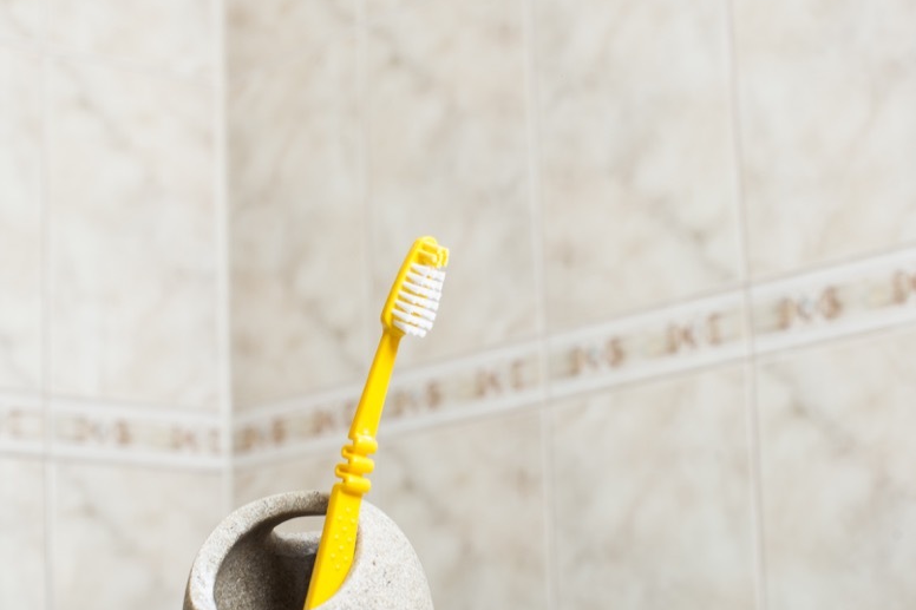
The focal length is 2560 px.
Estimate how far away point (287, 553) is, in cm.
84.4
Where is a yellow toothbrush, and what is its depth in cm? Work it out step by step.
Pixel: (367, 415)
Endpoints: (313, 607), (430, 237)
Span in pixels = √((430 - 313)² + (607 - 237)²) = 388 px
Physical span ≈ 12.2 cm
Distance = focal length × physical span / span in pixels = 2560 × 12.2 / 388 = 80.5 cm
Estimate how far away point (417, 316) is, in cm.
81.2
